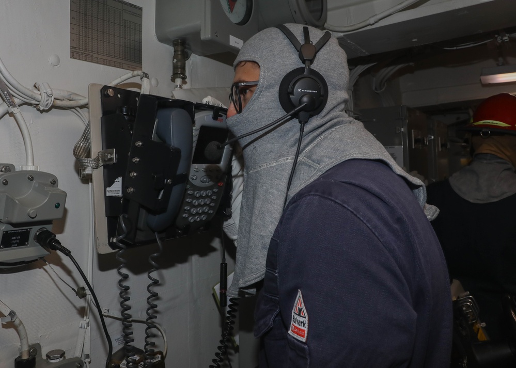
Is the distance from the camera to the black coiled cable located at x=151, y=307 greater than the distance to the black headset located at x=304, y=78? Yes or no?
yes
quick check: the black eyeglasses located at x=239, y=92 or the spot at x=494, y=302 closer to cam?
the black eyeglasses located at x=239, y=92
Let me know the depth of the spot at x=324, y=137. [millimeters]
883 millimeters
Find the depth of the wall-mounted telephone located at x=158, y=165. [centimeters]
93.4 centimeters
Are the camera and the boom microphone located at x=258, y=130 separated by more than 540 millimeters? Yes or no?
yes
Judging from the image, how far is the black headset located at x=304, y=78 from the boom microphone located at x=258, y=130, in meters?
0.120 meters
